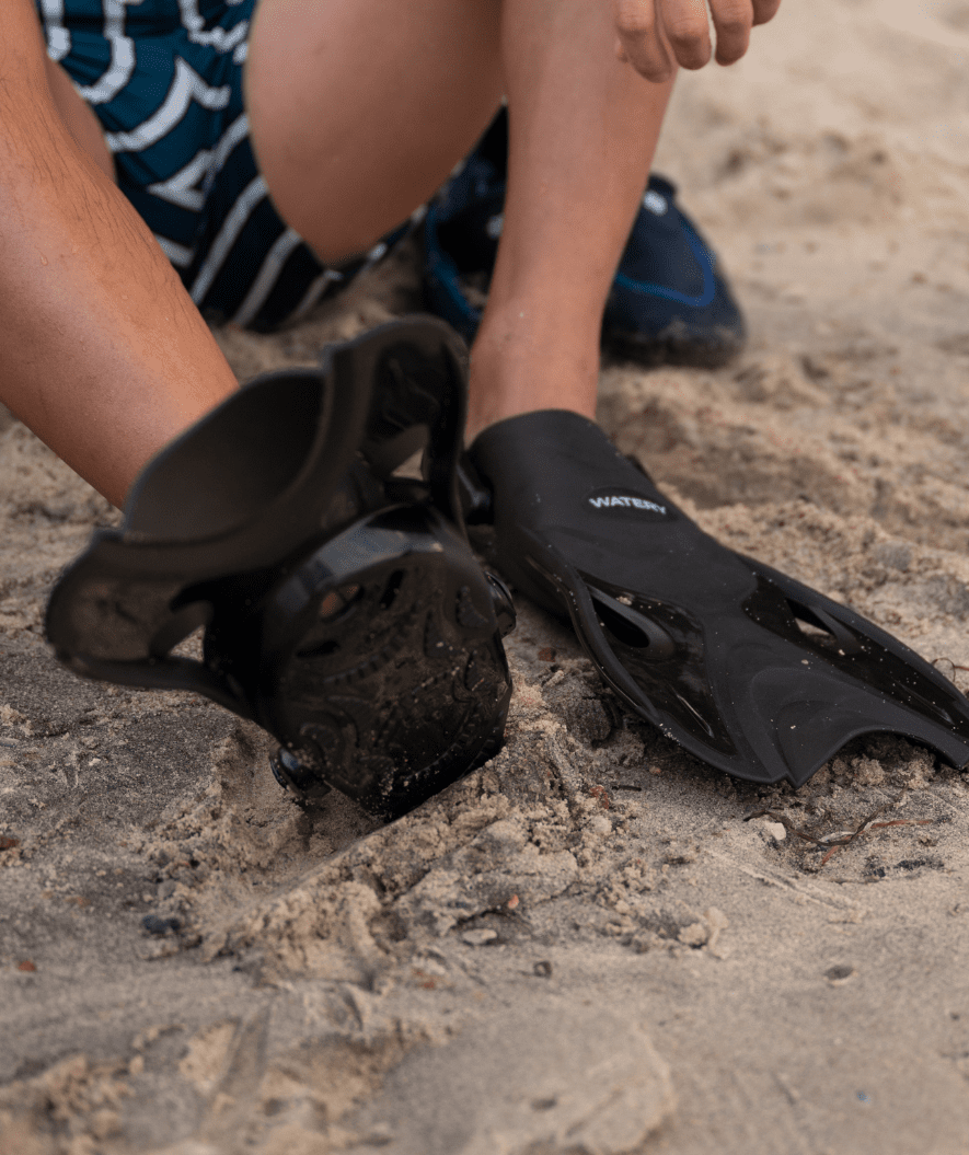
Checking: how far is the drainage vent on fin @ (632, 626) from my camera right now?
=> Roughly 74 cm.
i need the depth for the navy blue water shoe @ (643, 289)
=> Somewhere near 109 cm.
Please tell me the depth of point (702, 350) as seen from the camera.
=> About 111 cm from the camera.
